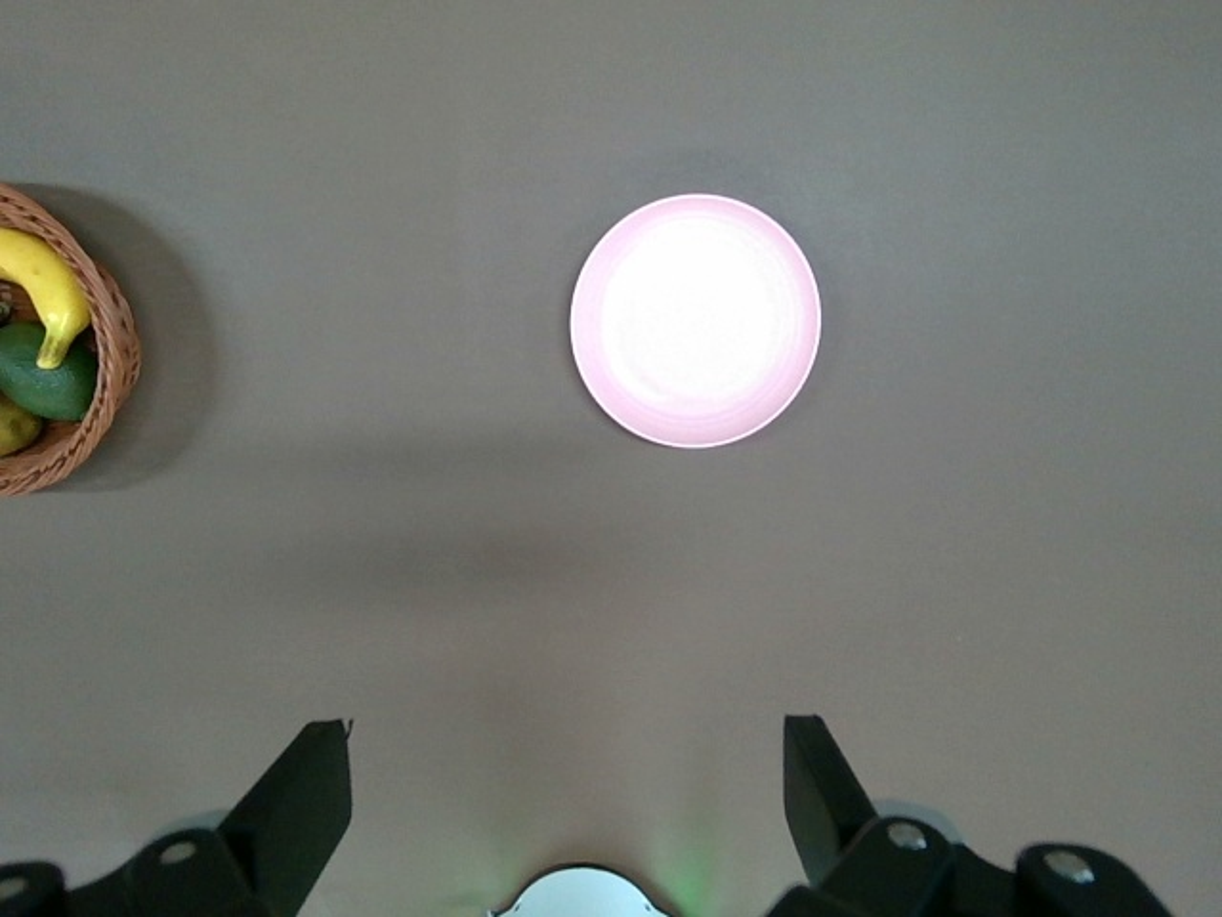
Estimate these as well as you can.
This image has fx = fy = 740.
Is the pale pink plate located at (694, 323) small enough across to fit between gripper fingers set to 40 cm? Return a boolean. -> true
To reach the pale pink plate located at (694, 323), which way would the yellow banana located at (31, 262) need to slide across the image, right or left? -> right
